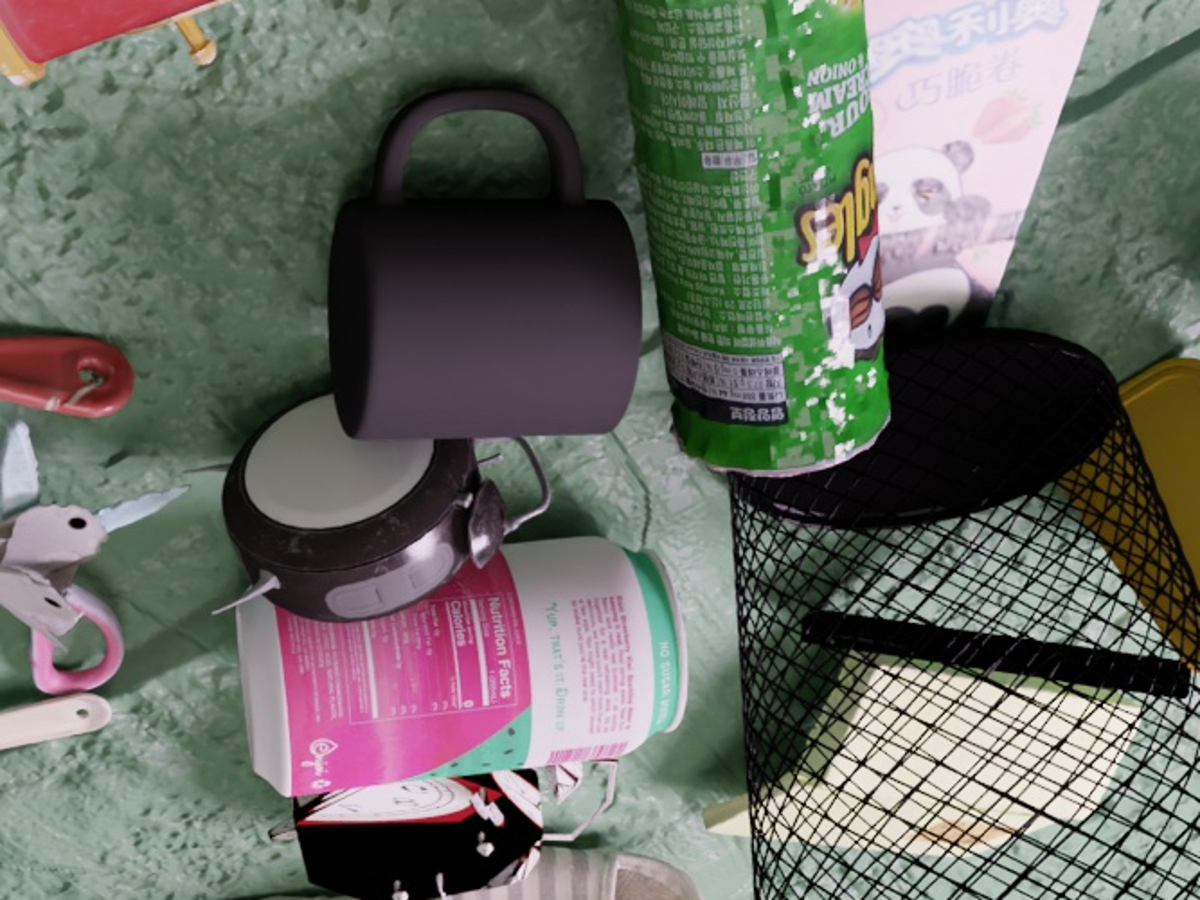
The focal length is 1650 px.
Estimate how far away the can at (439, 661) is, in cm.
65.0
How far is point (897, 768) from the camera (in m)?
0.76
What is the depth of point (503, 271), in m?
0.50
